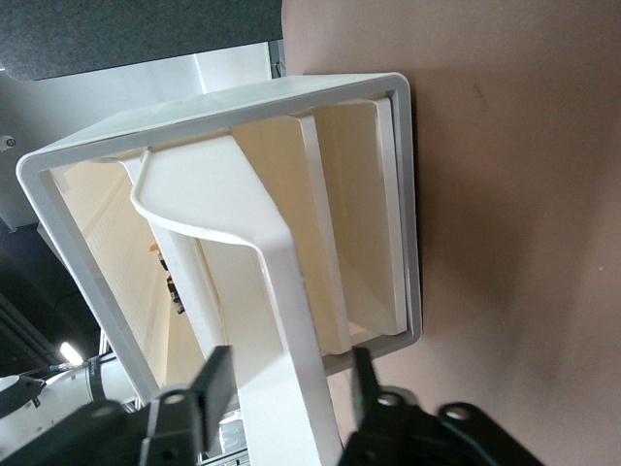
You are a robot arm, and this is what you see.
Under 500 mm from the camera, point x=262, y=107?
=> yes
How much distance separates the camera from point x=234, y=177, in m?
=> approximately 0.191 m
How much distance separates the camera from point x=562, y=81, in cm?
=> approximately 18.0 cm
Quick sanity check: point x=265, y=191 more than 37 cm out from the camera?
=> no
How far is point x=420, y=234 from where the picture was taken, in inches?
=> approximately 14.4 in
